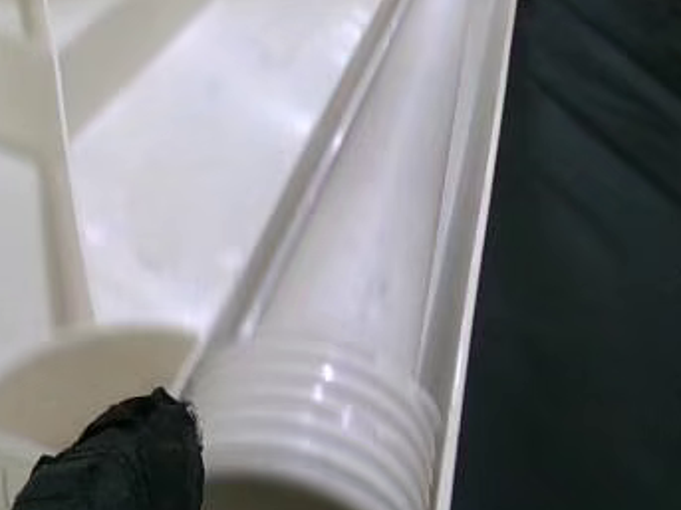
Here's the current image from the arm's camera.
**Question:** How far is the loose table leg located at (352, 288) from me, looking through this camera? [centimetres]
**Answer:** Roughly 16.6cm

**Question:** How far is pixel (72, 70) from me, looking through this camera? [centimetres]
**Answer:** Roughly 23.0cm

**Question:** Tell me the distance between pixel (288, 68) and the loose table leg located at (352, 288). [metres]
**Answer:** Roughly 0.150m

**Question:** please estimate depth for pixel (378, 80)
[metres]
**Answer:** Roughly 0.269m

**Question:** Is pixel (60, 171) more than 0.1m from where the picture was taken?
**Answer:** Yes

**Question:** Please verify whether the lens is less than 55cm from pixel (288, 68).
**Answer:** Yes

